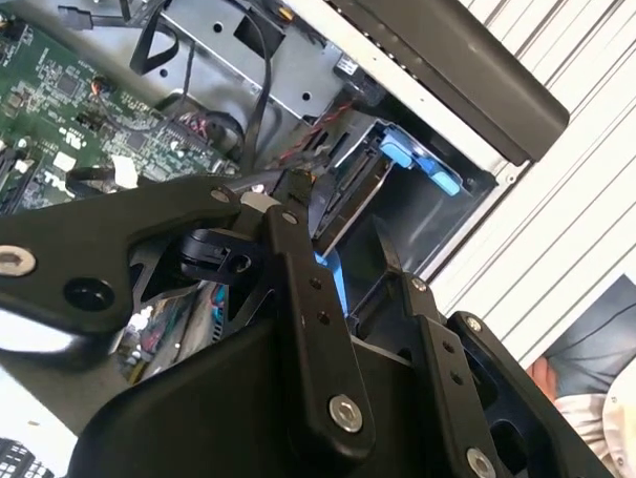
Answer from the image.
As far as I can tell, the spot at pixel [419, 359] is 3.6 inches from the camera.
Going straight from the spot at pixel [419, 359] to the spot at pixel [295, 204] covers 2.4 inches.
The distance between the lens and the spot at pixel [295, 204] is 5.1 inches.
In camera coordinates, the spot at pixel [556, 281] has a depth of 17.4 inches.
Between the spot at pixel [248, 300] and the spot at pixel [159, 339], the greater distance from the camera belongs to the spot at pixel [159, 339].
The distance of the spot at pixel [248, 300] from the spot at pixel [556, 281] is about 17.2 inches.
